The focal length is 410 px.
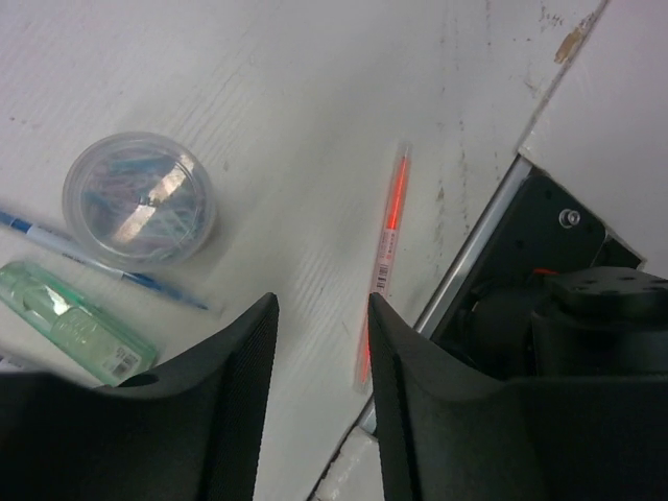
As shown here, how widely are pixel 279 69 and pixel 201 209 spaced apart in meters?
0.105

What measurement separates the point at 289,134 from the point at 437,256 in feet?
0.392

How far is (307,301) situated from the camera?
242mm

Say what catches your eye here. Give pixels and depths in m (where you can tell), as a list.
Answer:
- blue pen [105,266]
- round clear tub [139,197]
- orange pen [391,223]: 0.254 m

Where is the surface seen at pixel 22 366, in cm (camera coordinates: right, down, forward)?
(-15.9, 5.6, 20.1)

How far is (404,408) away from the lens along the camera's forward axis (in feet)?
0.243

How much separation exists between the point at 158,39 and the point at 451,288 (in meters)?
0.225

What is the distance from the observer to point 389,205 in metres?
0.253

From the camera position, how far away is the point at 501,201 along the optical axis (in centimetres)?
27.1

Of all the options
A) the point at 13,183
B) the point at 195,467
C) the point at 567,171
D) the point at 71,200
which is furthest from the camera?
the point at 567,171

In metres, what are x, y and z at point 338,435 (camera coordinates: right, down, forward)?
(-0.001, 0.111, 0.248)

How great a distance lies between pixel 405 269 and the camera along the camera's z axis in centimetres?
25.7

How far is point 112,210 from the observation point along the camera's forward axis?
0.174m

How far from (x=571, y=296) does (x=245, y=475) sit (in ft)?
0.409

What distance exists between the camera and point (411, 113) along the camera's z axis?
0.256 metres

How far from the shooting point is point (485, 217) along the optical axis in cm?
26.9

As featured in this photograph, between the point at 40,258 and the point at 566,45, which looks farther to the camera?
the point at 566,45

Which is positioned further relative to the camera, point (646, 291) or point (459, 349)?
point (459, 349)
